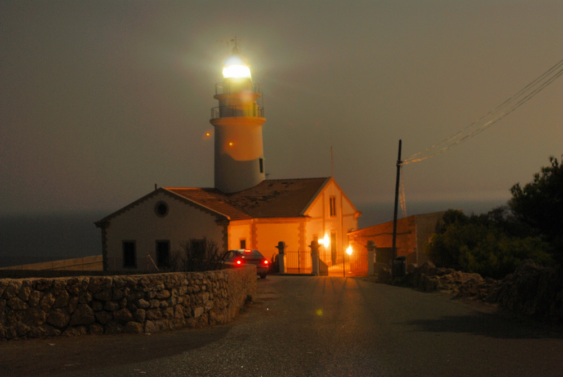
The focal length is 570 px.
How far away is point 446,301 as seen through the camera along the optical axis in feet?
49.5

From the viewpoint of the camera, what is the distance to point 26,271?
16.6 meters

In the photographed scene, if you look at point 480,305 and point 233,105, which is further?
point 233,105

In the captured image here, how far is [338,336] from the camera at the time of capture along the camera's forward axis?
951 centimetres

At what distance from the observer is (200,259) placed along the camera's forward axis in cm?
1700

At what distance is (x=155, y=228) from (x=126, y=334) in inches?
948

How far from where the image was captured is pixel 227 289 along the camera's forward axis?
11039mm

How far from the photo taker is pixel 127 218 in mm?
33188

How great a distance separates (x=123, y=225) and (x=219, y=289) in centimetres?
2401

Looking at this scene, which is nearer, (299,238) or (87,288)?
(87,288)

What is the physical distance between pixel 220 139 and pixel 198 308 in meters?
29.6

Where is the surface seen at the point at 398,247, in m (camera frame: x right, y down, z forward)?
(6.70, 3.37, 32.56)

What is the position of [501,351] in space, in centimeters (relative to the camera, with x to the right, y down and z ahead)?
(325, 240, 840)

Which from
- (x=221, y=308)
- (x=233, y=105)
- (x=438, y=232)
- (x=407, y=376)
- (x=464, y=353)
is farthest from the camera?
(x=233, y=105)

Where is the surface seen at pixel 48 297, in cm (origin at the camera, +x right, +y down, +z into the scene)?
(-344, 161, 841)

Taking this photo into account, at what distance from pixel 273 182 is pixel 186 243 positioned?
1008cm

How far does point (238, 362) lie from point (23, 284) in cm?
334

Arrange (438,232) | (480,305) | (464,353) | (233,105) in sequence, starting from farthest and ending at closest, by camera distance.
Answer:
1. (233,105)
2. (438,232)
3. (480,305)
4. (464,353)

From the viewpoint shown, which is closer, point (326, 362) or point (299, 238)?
point (326, 362)

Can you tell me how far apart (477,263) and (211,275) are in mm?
15803

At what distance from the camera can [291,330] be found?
9.98 meters

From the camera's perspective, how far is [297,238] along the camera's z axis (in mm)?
34500

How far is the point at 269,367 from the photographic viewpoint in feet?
24.5
